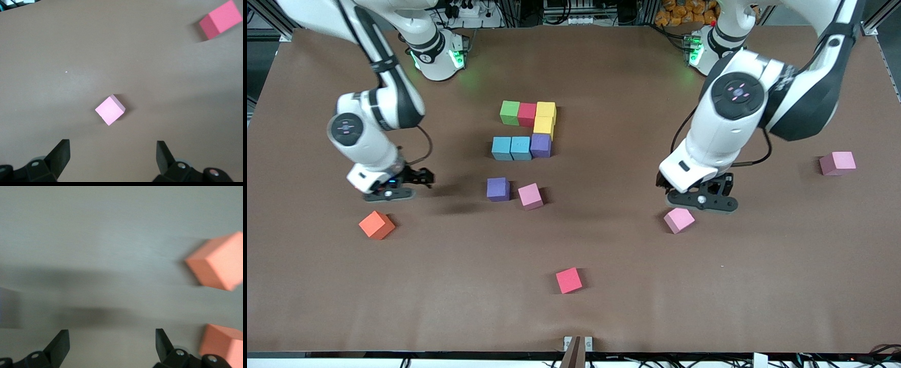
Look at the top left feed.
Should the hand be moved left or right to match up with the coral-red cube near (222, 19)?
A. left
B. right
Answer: B
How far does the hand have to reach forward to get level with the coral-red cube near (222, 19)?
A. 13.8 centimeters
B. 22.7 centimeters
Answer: B
